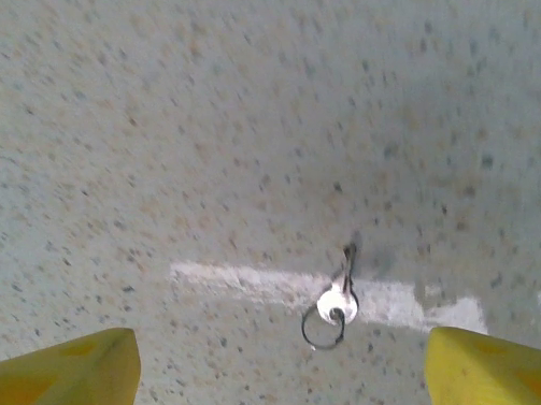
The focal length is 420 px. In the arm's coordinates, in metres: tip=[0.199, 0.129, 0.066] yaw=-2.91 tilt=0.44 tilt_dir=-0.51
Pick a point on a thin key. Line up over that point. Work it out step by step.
Thin key: at (339, 290)
Spot straight below the gripper: (335, 262)
Error right in the picture ~ 0.002 m
Error up in the picture ~ -0.010 m
Picture right, in the arm's axes = (cos(yaw), sin(yaw)) = (cos(-2.91), sin(-2.91)) = (-0.973, -0.230)
Picture up, in the arm's axes = (-sin(yaw), cos(yaw)) = (0.230, -0.973)
Move = error right * picture right + error up * picture up = 0.002 * (-0.973, -0.230) + (-0.010) * (0.230, -0.973) = (-0.004, 0.009) m
Target = tip + move = (0.199, 0.129) + (-0.004, 0.009) = (0.195, 0.138) m
Length of the move = sqrt((-0.004)**2 + 0.009**2) = 0.010 m
Lined up to begin with (within 0.02 m)? 0.010 < 0.02, so yes
